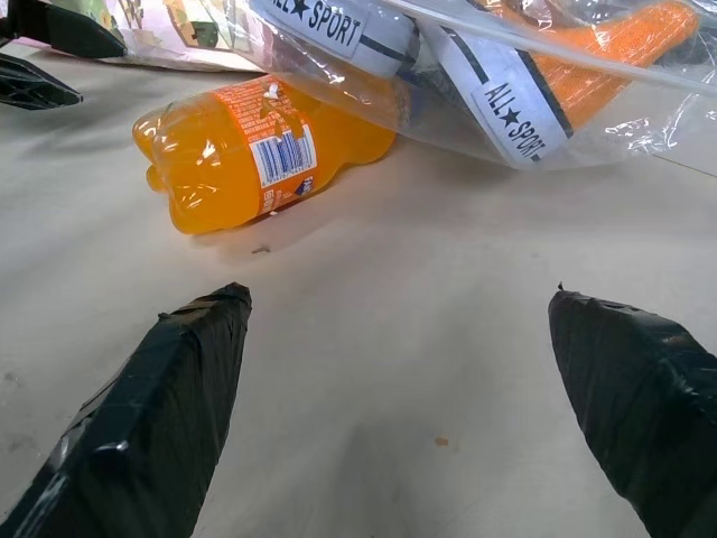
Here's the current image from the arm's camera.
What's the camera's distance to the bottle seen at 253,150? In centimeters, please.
17.9
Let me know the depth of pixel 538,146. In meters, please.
0.173
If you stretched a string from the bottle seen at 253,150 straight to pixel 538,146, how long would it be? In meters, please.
0.113
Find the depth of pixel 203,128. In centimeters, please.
17.2
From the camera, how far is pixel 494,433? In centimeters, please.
13.0
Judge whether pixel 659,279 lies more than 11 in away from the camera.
no
